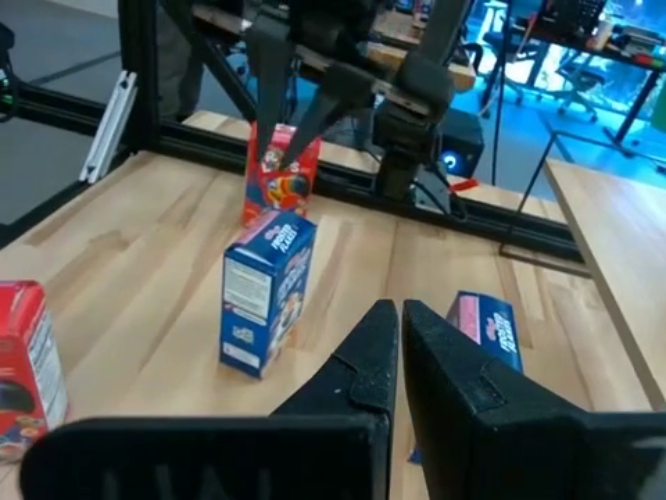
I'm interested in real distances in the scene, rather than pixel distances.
How distant is the point at (92,370) from the point at (661,409)? Answer: About 390 millimetres
Estimate how far from the lens the point at (110,347) is. Answer: About 381 millimetres
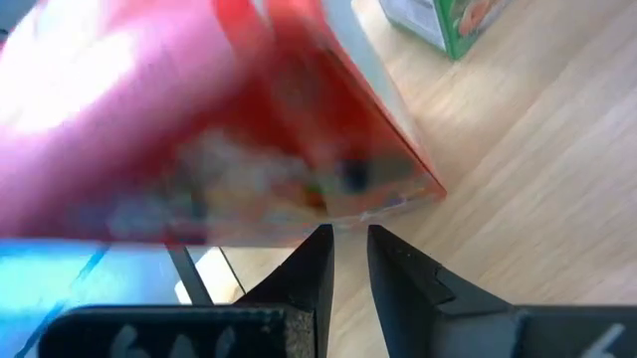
How distant is the point at (396,269) from the point at (503,175)? Answer: About 81 millimetres
Estimate how far from the lens the point at (396,269) is. Answer: About 74 millimetres
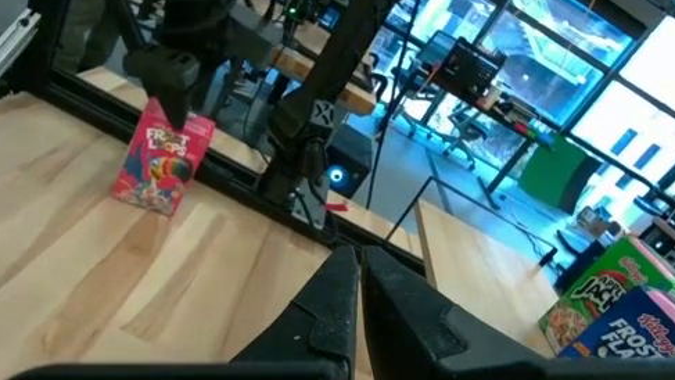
How distant is the point at (258,308) from the point at (211,189)? Answer: About 214 millimetres
Estimate how far from the lens the point at (81,272) is. Answer: About 404 millimetres
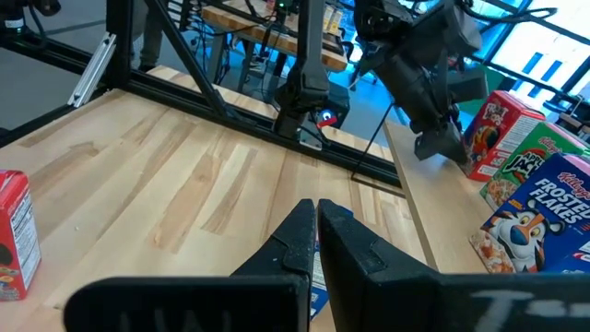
How distant is the point at (84,110) from the point at (393,252)? Answer: About 607 millimetres
Estimate how far from the lens the point at (527,33) is. Answer: About 3712 millimetres
